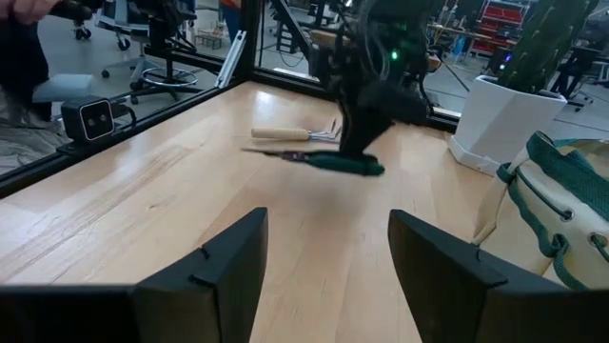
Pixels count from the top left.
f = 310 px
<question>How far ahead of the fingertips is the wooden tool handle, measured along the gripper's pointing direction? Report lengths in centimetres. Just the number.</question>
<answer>37.3</answer>
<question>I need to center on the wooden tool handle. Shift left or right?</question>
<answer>left</answer>
